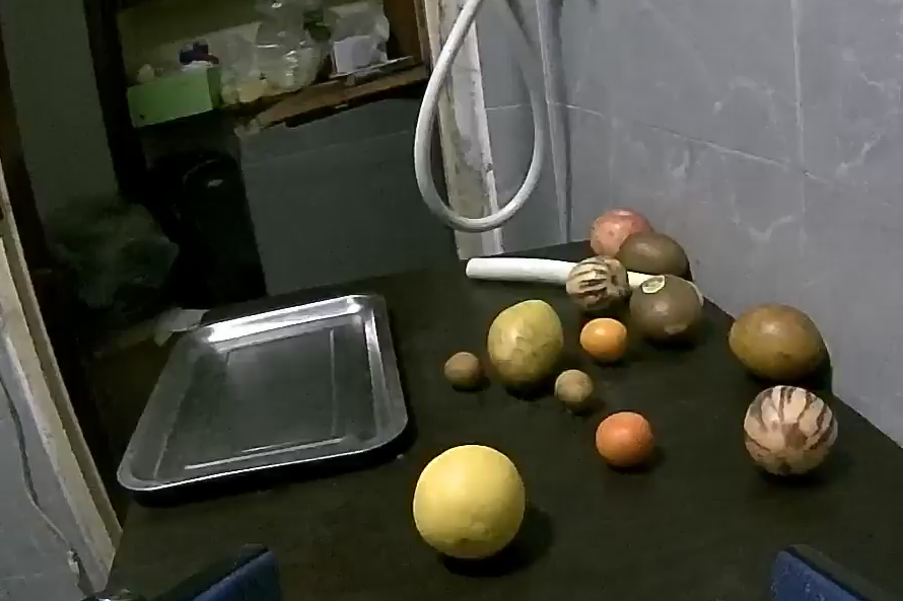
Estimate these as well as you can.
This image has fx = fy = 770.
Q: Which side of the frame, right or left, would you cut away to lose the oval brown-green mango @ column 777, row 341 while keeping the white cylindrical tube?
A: right
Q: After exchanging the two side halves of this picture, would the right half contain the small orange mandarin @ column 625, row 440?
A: no
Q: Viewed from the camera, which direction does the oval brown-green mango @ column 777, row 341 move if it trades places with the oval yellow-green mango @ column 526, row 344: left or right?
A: left
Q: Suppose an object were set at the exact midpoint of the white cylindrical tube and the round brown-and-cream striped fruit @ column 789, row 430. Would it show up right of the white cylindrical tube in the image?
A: yes
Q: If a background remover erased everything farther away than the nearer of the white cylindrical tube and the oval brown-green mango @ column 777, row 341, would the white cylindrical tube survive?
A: no
